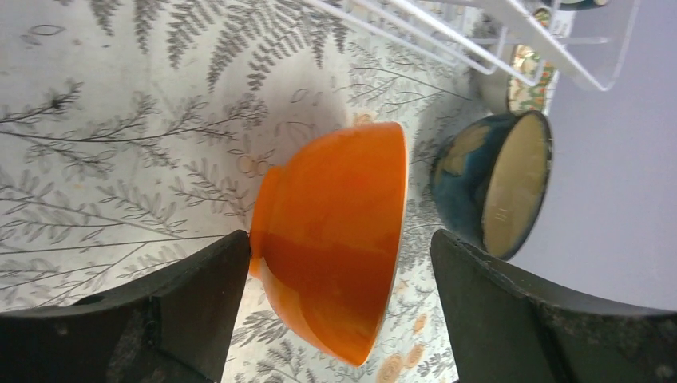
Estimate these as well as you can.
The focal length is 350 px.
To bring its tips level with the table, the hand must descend 7 cm.
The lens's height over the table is 17 cm.
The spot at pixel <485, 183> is 6 cm above the table.
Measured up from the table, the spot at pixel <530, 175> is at 6 cm.
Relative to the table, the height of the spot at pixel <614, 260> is 11 cm.
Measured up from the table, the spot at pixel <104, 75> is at 0 cm.
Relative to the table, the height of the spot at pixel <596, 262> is 9 cm.
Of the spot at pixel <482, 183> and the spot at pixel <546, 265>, the spot at pixel <546, 265> is lower.
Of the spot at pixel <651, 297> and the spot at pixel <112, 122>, the spot at pixel <112, 122> is lower.
